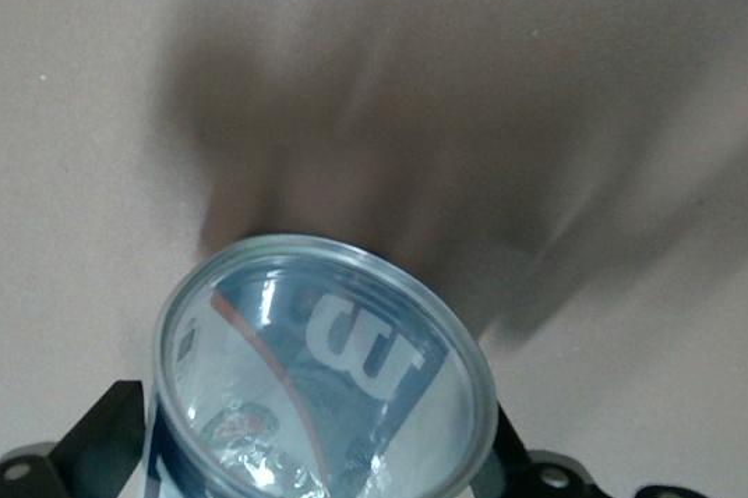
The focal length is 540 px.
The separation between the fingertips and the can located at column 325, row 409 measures 0.5 inches.
